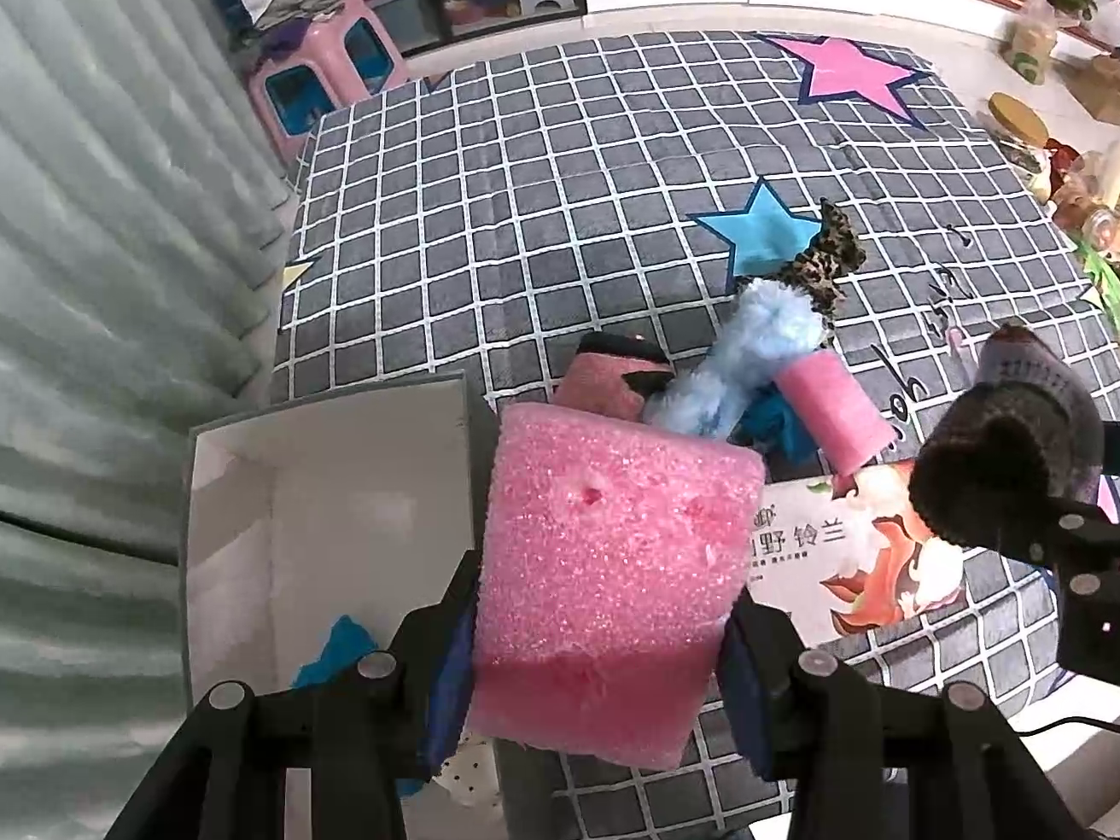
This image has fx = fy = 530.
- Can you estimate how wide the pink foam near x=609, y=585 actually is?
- 0.046 m
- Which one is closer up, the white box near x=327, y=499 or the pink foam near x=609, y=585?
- the pink foam
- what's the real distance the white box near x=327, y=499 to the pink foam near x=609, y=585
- 0.325 m
